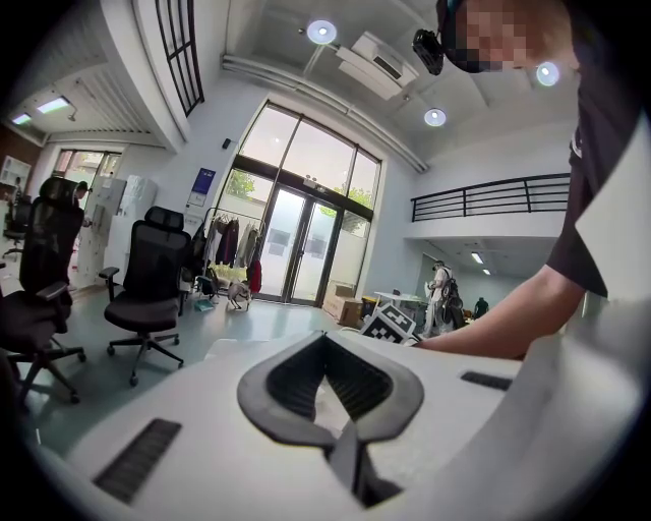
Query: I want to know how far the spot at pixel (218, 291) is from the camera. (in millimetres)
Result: 2503
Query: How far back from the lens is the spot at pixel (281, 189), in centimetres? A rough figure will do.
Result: 299
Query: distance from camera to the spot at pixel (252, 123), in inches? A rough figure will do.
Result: 97
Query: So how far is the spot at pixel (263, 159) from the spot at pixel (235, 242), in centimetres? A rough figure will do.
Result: 188
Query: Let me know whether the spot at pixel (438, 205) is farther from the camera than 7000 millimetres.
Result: no
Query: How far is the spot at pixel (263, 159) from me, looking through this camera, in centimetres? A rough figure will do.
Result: 275
